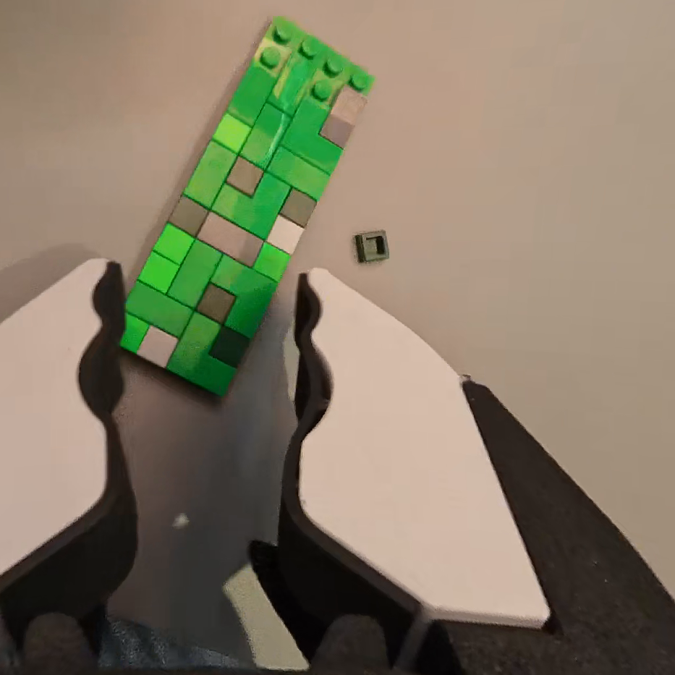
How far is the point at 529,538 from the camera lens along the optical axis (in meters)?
0.076

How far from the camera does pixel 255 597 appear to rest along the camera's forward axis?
15.2 centimetres

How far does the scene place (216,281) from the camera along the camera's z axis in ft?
0.466

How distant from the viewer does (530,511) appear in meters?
0.080

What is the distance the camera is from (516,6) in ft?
0.610

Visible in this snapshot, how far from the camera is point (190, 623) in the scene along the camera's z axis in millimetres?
145

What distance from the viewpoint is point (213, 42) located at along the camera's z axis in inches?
5.77

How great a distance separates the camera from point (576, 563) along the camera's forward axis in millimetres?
75

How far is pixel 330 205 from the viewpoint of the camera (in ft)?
0.529
